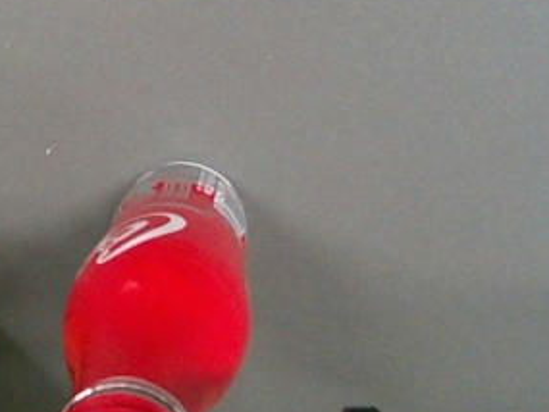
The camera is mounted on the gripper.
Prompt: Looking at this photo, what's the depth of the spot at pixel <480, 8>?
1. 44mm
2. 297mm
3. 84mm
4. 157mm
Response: 2. 297mm

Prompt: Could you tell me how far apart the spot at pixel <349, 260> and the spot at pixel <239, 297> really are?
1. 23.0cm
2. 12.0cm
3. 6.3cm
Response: 2. 12.0cm

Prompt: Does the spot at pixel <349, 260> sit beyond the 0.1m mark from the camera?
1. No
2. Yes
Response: 2. Yes

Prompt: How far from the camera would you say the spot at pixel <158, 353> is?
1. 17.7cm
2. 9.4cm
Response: 1. 17.7cm

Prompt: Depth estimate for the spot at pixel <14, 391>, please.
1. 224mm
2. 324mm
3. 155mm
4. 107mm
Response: 2. 324mm

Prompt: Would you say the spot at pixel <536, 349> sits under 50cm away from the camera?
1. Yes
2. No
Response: 1. Yes

